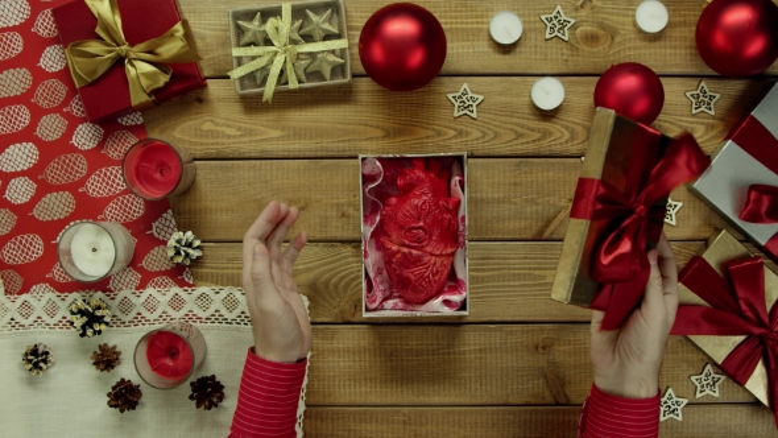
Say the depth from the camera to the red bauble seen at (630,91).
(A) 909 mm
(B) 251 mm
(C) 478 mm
A
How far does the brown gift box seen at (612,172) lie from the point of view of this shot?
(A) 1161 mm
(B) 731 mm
B
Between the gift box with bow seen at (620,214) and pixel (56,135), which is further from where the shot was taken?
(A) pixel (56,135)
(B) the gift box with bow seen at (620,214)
A
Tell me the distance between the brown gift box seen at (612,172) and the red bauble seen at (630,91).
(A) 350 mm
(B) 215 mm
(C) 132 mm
B
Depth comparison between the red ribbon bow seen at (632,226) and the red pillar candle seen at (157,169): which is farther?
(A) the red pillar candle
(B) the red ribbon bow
A
